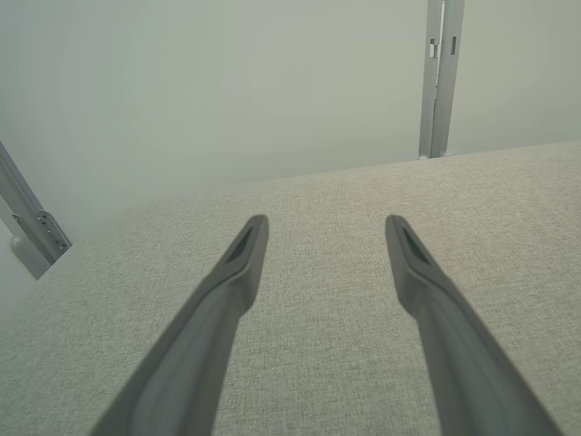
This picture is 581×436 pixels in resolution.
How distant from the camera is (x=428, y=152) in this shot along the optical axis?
707mm

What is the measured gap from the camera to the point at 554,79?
1.973 feet

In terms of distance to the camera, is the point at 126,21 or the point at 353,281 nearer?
the point at 353,281

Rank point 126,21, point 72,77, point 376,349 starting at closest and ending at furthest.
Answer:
point 376,349 → point 126,21 → point 72,77

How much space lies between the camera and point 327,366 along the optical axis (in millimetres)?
187

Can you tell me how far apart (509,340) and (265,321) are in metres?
0.162

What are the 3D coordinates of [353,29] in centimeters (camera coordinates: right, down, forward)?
(12.6, -37.5, 56.3)

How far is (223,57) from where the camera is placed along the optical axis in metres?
0.594

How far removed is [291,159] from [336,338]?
1.846ft

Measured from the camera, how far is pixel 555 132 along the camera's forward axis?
2.193ft

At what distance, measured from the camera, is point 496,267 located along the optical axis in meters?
0.219

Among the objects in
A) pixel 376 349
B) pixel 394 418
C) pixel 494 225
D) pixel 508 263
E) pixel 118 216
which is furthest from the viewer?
pixel 118 216

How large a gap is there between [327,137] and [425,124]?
0.234 metres

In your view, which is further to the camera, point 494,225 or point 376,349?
point 494,225

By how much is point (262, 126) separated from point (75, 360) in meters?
0.551

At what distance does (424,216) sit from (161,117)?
1.969 feet

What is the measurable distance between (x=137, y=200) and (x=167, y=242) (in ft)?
1.665

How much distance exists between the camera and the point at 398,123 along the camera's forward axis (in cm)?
66.6

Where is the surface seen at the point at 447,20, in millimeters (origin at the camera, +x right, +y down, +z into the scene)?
(317, -399, 552)

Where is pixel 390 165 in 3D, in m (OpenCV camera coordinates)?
(0.147, -0.078, 0.423)

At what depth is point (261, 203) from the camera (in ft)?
1.214

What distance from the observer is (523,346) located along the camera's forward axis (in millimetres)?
170

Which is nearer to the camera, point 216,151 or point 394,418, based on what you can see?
point 394,418
